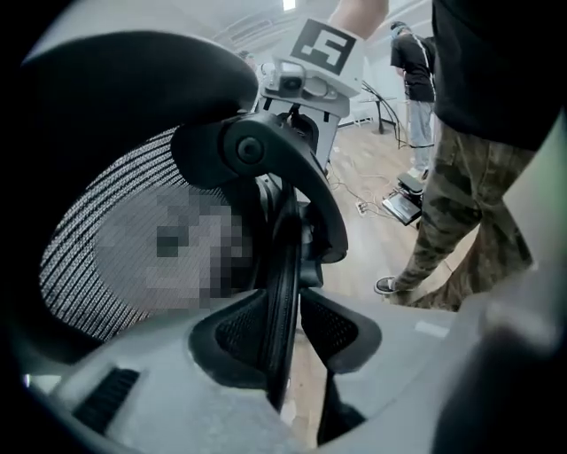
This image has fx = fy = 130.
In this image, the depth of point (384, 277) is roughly 72.5 centimetres.
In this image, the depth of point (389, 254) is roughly 80.3 centimetres.
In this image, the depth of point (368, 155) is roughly 164.8 centimetres.
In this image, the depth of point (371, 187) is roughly 125.4 centimetres.
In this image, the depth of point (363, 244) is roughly 93.3 centimetres.
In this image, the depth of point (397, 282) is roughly 64.2 centimetres.
